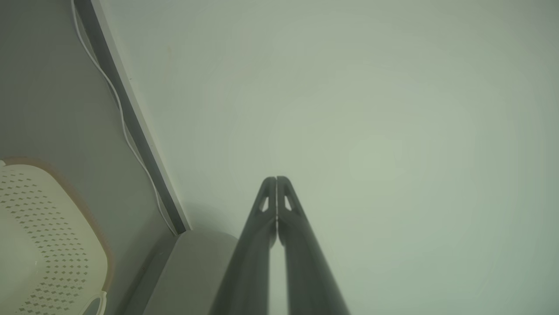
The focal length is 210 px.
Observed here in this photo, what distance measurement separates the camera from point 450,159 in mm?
694

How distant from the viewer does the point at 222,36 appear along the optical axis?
0.525 m

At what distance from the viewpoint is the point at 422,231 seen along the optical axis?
85.1 cm

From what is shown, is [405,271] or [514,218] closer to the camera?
[514,218]

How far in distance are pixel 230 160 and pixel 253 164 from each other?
3.02 inches

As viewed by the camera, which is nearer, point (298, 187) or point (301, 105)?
point (301, 105)

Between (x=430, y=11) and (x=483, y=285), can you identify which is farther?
(x=483, y=285)

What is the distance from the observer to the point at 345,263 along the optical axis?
37.98 inches

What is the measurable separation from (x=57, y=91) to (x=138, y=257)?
0.519 meters

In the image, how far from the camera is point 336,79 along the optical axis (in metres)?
0.574

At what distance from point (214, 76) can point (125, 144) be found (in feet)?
1.205

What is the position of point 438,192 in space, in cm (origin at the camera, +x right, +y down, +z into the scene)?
(57.1, 9.3, 75.3)

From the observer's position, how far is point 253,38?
20.70 inches

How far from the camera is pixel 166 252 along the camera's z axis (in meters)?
0.722

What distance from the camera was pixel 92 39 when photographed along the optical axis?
0.522m

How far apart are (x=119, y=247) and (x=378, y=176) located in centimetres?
84.7

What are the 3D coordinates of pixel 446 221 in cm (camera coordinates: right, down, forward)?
(65.2, 21.5, 81.4)

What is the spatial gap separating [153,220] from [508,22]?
4.010 feet

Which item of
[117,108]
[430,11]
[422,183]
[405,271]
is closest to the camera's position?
[430,11]

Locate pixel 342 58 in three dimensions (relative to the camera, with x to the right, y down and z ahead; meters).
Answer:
(0.161, -0.284, 0.547)

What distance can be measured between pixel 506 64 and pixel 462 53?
0.142 metres

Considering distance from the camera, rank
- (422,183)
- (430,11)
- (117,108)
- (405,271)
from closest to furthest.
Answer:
(430,11) < (117,108) < (422,183) < (405,271)

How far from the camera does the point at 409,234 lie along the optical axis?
0.864m
